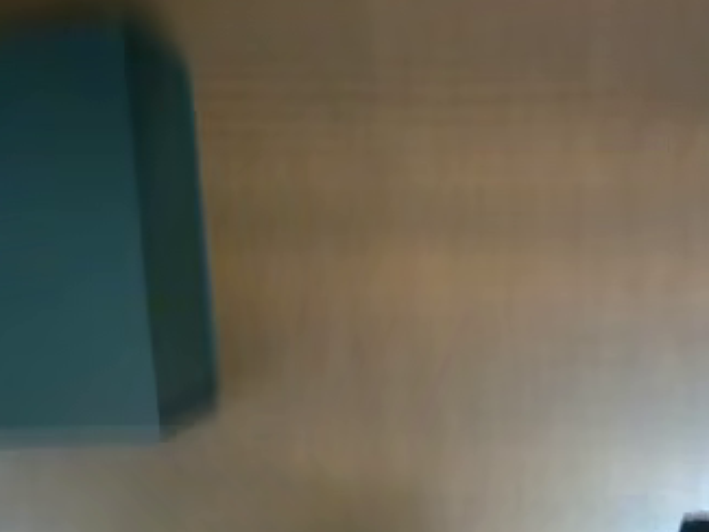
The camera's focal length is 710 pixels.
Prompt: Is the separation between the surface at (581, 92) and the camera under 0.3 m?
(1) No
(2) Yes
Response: (1)

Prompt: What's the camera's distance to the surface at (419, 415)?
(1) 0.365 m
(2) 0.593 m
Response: (1)

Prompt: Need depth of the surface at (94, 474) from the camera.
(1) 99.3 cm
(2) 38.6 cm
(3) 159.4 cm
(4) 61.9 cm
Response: (2)

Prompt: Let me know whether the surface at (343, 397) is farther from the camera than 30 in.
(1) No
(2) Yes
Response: (1)

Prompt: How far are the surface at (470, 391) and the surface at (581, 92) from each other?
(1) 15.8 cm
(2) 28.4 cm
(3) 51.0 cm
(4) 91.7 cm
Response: (1)

